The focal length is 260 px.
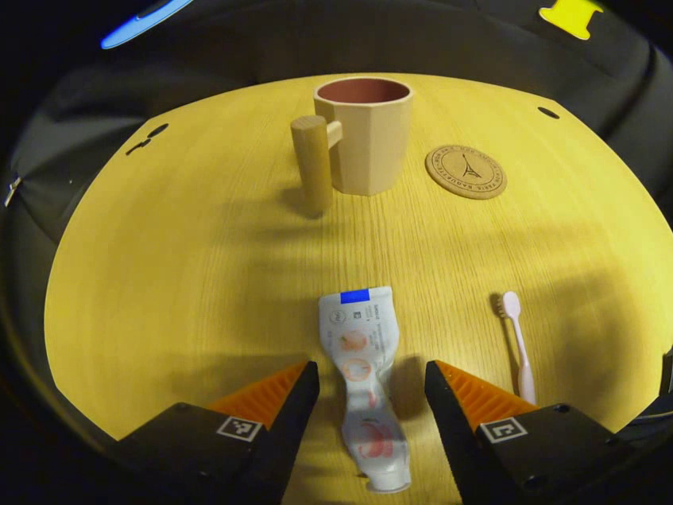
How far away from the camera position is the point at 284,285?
19.1 centimetres

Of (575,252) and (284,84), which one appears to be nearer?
(575,252)

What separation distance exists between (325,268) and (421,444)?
6.56 inches

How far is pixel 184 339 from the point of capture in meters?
0.172

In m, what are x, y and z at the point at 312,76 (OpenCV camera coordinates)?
(-0.069, -0.422, 0.420)

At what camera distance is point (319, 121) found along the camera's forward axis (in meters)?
0.132

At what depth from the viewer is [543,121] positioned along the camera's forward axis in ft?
1.013

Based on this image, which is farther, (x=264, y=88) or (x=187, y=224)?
(x=264, y=88)

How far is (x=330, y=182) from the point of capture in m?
0.180

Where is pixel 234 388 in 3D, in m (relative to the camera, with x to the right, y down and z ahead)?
(-0.078, 0.110, 0.151)

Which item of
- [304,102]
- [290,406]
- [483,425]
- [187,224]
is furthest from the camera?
[304,102]

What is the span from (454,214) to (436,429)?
20.2 centimetres

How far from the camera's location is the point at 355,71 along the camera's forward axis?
1.355 ft

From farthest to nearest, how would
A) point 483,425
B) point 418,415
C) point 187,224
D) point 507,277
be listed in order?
point 187,224
point 507,277
point 418,415
point 483,425

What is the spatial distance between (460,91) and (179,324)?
0.589 metres

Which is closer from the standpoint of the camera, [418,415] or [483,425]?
[483,425]

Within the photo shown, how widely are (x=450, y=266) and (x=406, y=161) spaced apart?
140 mm

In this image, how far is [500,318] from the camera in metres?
0.156

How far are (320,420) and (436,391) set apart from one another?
0.084m

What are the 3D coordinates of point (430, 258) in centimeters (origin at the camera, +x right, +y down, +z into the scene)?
(7.3, 0.5, 19.0)

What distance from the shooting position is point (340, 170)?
0.671 ft

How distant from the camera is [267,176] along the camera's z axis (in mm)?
257

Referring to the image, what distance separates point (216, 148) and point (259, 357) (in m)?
0.306
